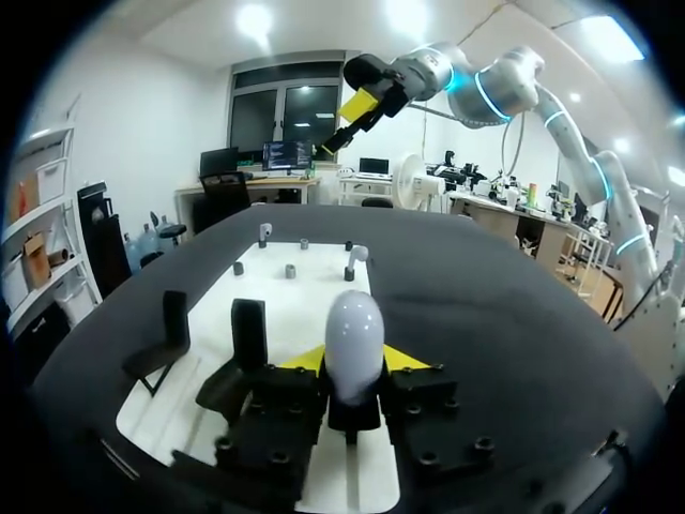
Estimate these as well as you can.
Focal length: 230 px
**Question:** Which is closer: point 391,223, point 311,153? Return JSON.
**Answer:** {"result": "point 391,223"}

**Question:** What is the distance between the camera and the pale earbud case at pixel 353,328? [metres] Return JSON.
**Answer:** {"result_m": 0.08}

**Question:** How far is point 320,134 from me, looking through this camera? [metres] Return JSON.
**Answer:** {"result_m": 2.55}

**Question:** Which one's nearer, point 288,133 or point 505,420? Return JSON.
**Answer:** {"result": "point 505,420"}

**Question:** What's the depth of point 180,216 in this frame? [metres] Return JSON.
**Answer:** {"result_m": 2.09}

**Question:** Is point 527,134 less than 0.91 m out from the lens? Return JSON.
**Answer:** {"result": false}

**Question:** Estimate the true distance between the pale earbud case at pixel 353,328 and point 320,134. [metres] Return JSON.
**Answer:** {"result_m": 3.01}

